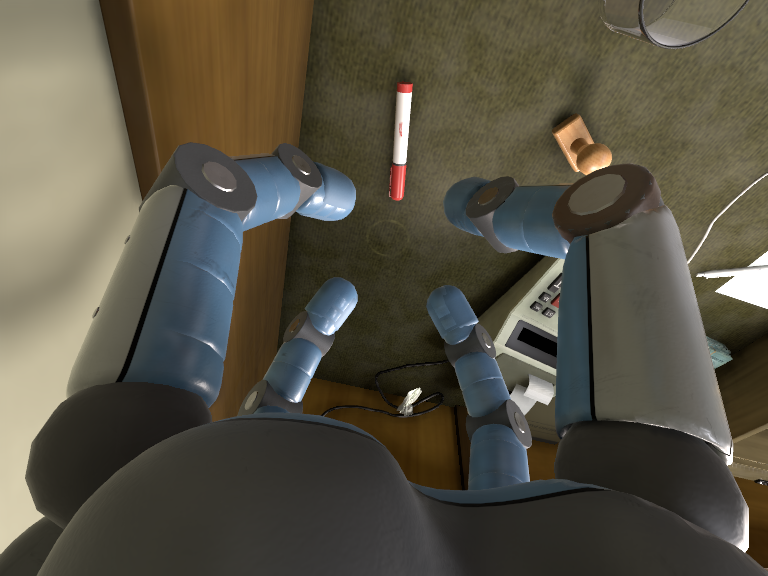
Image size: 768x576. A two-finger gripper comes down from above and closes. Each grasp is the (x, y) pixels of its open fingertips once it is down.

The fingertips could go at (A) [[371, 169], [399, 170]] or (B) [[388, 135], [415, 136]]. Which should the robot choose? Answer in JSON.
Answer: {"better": "B", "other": "finger_hits_object"}

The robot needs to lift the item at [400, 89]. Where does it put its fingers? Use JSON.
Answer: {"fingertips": [[385, 143], [415, 145]]}

